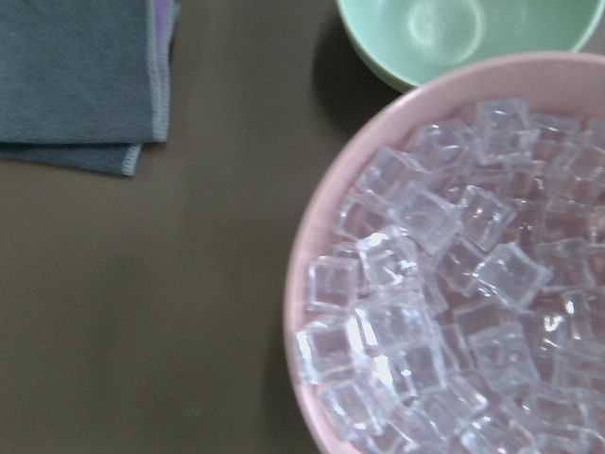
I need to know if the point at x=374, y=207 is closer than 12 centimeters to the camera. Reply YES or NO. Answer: NO
